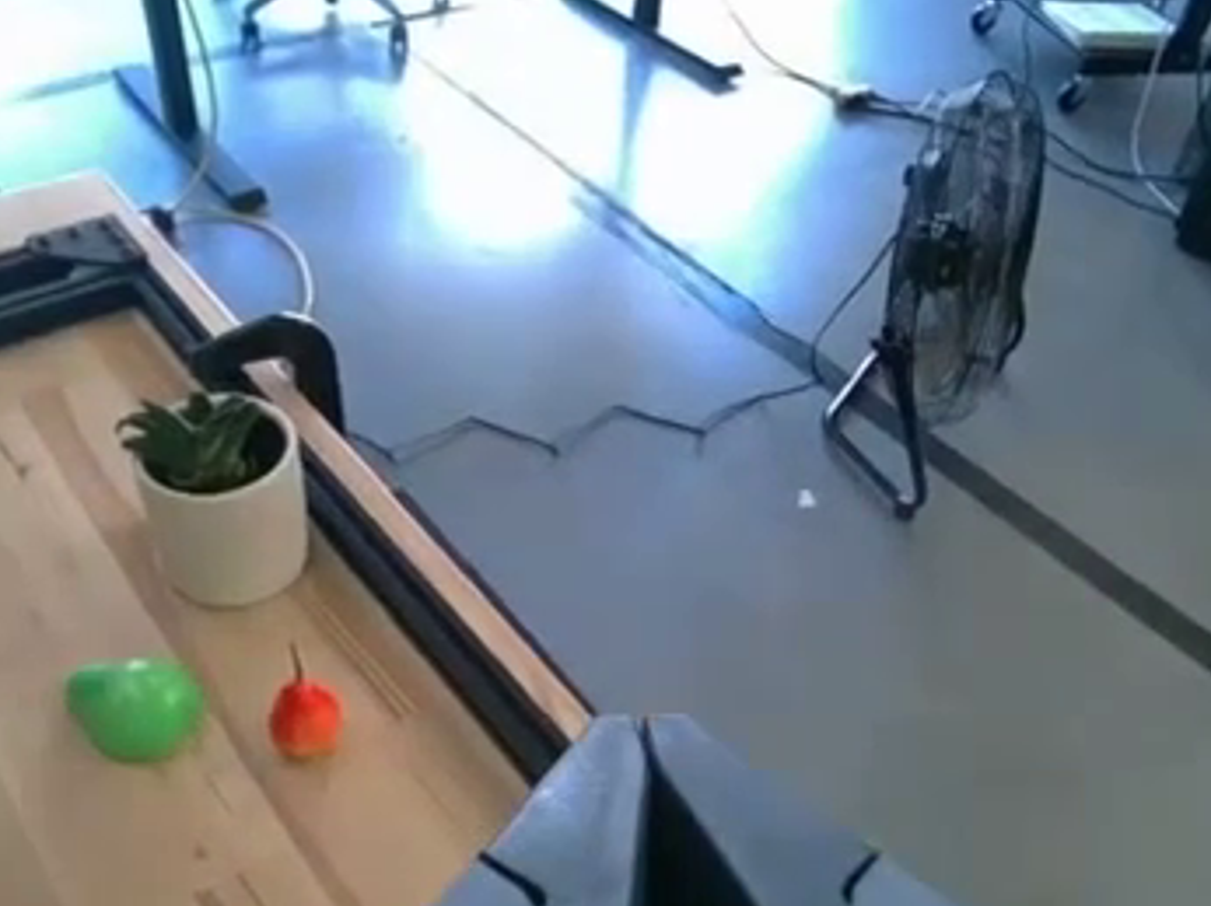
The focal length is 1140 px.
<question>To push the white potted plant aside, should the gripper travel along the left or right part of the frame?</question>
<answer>left</answer>
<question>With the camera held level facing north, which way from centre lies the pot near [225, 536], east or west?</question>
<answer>west</answer>
